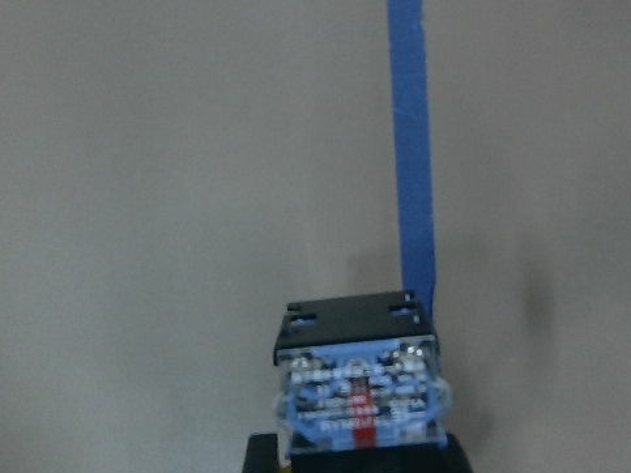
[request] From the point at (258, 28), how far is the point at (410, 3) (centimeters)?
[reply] That's roughly 4.4 centimeters.
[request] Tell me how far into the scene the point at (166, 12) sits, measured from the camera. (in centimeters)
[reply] 17.8 centimeters.
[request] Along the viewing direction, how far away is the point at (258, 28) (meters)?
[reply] 0.176 meters, roughly.
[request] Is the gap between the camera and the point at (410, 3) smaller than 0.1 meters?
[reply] no
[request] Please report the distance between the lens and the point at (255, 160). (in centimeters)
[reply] Close to 18.0 centimeters.
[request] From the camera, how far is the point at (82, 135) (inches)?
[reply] It's 7.3 inches away.
